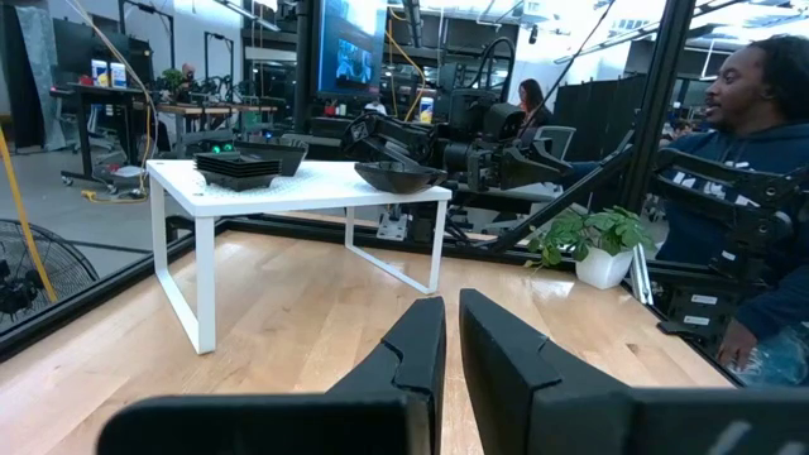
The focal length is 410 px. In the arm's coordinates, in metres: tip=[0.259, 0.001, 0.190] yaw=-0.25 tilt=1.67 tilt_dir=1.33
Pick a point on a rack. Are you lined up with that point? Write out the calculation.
Rack: at (206, 285)
Where the gripper would land if lowered vertically: below the picture
Error right in the picture ≈ -0.186 m
Error up in the picture ≈ 0.252 m
Picture right, in the arm's axes = (cos(yaw), sin(yaw)) = (cos(-0.25), sin(-0.25)) = (0.969, -0.247)
Picture up, in the arm's axes = (-sin(yaw), cos(yaw)) = (0.247, 0.969)
Move = error right * picture right + error up * picture up = -0.186 * (0.969, -0.247) + 0.252 * (0.247, 0.969) = (-0.118, 0.290) m
Target = tip + move = (0.259, 0.001) + (-0.118, 0.290) = (0.141, 0.291) m
Distance to move = sqrt((-0.118)^2 + 0.290^2) = 0.313 m
Lined up (within 0.02 m)? 0.313 >= 0.02, so no
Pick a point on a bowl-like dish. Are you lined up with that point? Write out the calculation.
Bowl-like dish: at (398, 175)
Where the gripper would land if lowered vertically: below the picture
Error right in the picture ≈ -0.022 m
Error up in the picture ≈ 0.397 m
Picture right, in the arm's axes = (cos(yaw), sin(yaw)) = (cos(-0.25), sin(-0.25)) = (0.969, -0.247)
Picture up, in the arm's axes = (-sin(yaw), cos(yaw)) = (0.247, 0.969)
Move = error right * picture right + error up * picture up = -0.022 * (0.969, -0.247) + 0.397 * (0.247, 0.969) = (0.077, 0.390) m
Target = tip + move = (0.259, 0.001) + (0.077, 0.390) = (0.336, 0.391) m
Distance to move = sqrt(0.077^2 + 0.390^2) = 0.398 m
Lined up (within 0.02 m)? 0.398 >= 0.02, so no
